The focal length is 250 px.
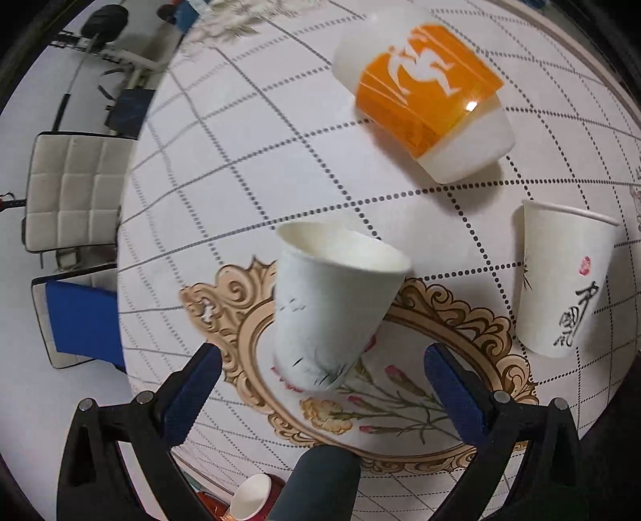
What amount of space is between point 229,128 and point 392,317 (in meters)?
0.200

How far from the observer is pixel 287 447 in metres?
0.227

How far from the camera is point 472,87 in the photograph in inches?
2.62

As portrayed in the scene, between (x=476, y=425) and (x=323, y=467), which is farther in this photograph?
(x=323, y=467)

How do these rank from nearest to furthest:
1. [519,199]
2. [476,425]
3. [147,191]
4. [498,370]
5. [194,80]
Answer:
[476,425] < [519,199] < [498,370] < [194,80] < [147,191]

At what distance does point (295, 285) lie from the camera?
10.9cm

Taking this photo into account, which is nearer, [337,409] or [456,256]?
[456,256]

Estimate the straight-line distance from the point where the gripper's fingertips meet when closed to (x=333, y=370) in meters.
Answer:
0.021

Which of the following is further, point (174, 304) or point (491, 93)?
point (174, 304)

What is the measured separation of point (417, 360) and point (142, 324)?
32.0cm

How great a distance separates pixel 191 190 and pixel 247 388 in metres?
0.197

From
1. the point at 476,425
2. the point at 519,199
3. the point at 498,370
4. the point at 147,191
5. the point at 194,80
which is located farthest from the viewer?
the point at 147,191

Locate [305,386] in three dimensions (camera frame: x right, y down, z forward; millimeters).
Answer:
(-10, 69, 136)

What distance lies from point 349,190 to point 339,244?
1.49 inches

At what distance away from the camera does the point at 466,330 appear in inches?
6.03

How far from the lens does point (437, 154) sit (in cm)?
9.7

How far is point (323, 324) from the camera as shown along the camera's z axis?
112 mm

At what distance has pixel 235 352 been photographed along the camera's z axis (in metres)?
0.214

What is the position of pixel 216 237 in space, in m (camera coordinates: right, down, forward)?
(-0.089, -0.029, 0.195)

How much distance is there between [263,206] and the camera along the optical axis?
17.8 centimetres

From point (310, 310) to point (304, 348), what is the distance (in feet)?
0.079

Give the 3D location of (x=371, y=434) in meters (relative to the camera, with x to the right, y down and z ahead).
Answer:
(0.047, 0.152, 0.192)

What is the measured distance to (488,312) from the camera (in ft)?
0.480

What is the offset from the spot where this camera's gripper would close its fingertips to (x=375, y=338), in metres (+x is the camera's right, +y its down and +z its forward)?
(0.040, 0.014, 0.042)

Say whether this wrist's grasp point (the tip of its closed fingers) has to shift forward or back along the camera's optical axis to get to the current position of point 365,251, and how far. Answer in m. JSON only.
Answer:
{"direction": "forward", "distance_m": 0.025}

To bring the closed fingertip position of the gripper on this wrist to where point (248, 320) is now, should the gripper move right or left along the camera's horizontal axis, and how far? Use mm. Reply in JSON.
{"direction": "left", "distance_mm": 62}

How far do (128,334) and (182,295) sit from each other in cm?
17.2
